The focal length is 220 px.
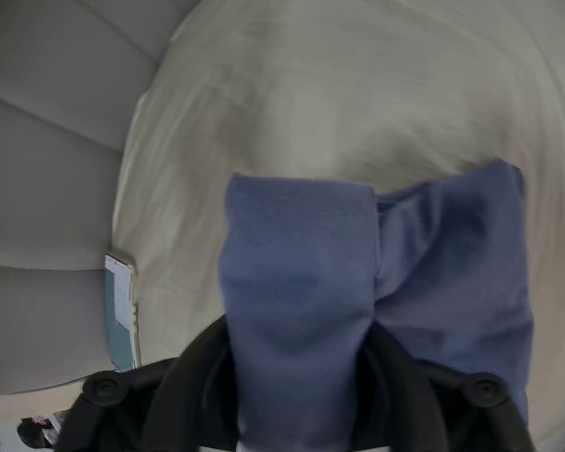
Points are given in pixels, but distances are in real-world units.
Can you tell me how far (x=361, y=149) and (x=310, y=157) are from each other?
36mm

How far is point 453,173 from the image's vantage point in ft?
0.356

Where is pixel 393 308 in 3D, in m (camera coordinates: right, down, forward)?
(0.069, 0.053, 0.118)

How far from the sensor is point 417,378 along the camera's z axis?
0.046 m

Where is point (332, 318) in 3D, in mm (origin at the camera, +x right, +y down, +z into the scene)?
(19, 35, 76)

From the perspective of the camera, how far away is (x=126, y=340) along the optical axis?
0.205 m

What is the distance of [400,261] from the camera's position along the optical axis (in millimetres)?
118

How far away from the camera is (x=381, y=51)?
0.422 ft

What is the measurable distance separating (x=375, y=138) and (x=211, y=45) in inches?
9.58

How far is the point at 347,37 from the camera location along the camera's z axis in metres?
0.140

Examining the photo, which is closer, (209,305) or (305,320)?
(305,320)

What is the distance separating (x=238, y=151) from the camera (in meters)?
0.167

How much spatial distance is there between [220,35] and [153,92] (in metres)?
0.124

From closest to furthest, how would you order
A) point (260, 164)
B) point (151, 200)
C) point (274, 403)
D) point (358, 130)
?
1. point (274, 403)
2. point (358, 130)
3. point (260, 164)
4. point (151, 200)

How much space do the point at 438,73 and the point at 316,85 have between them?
103mm

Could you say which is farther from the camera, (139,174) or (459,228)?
(139,174)

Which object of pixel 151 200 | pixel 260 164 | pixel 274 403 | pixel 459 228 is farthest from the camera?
pixel 151 200

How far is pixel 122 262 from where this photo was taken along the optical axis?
0.690 ft

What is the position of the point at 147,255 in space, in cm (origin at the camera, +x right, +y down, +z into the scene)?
(-14.3, 3.3, 20.1)

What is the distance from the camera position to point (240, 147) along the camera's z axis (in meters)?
0.167

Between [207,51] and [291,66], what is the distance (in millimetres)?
140

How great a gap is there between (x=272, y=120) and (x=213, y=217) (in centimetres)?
9.1

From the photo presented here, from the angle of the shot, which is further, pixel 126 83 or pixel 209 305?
pixel 126 83
